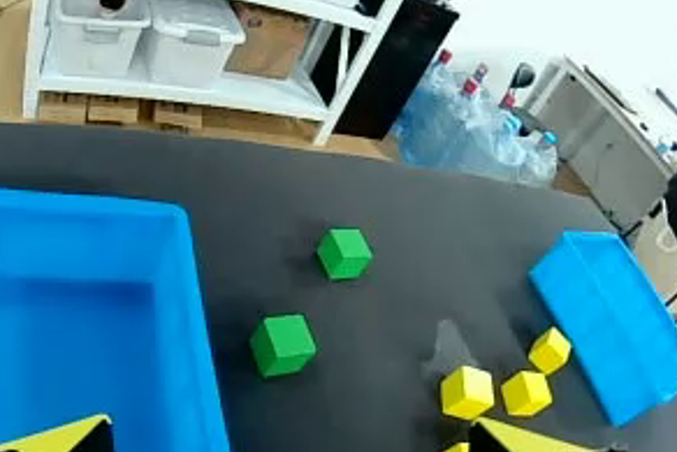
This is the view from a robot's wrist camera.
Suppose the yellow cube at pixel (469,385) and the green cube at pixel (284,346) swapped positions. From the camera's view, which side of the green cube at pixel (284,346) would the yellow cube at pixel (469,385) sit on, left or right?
left
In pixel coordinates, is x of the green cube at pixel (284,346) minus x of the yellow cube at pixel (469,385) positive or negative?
negative
